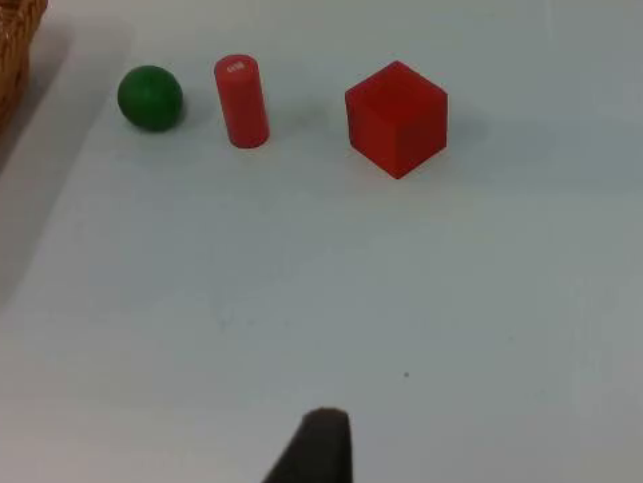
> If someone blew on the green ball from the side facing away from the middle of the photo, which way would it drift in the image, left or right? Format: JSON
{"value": "right"}
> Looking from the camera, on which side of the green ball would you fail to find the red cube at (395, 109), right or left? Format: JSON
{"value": "left"}
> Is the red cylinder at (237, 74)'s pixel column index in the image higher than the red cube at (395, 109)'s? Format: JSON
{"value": "no"}
